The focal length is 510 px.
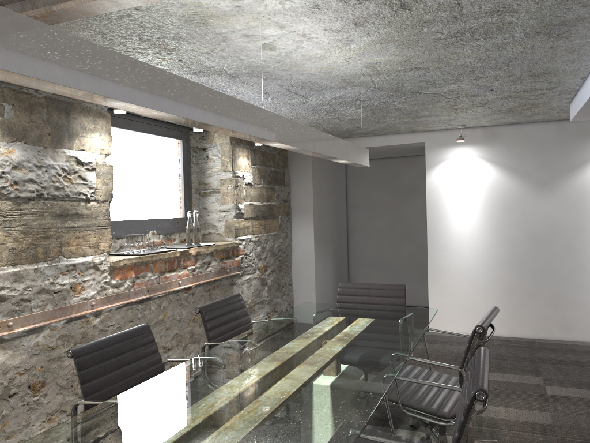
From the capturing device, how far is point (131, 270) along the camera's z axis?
344cm

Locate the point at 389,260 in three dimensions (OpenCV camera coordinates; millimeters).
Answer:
(1293, 534, 7014)

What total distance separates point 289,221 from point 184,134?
70.8 inches

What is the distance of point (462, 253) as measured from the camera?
5.34 meters

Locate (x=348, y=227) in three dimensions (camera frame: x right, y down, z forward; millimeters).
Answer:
(753, 85, 7218)

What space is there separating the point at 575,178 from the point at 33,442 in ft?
16.4

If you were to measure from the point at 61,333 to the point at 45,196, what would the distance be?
78 centimetres

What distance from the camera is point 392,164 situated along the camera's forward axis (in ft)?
22.8

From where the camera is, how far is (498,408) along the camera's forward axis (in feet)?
11.1

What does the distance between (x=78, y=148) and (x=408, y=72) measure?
201 cm

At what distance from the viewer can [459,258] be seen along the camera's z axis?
535cm

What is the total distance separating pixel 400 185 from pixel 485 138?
1.81m

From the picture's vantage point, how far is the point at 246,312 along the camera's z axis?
10.6ft

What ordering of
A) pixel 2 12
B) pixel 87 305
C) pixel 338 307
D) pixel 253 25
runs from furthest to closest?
pixel 338 307
pixel 87 305
pixel 253 25
pixel 2 12

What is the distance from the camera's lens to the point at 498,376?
159 inches

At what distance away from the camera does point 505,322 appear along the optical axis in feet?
17.1

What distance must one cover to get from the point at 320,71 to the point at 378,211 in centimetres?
430

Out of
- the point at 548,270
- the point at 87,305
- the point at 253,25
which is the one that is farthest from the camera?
the point at 548,270

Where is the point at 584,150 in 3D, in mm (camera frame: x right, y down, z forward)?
(2768, -680, 4885)

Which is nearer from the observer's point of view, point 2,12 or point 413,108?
point 2,12

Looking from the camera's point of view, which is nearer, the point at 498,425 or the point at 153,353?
the point at 153,353

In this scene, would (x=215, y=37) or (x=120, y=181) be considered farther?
(x=120, y=181)

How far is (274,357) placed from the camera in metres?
2.27
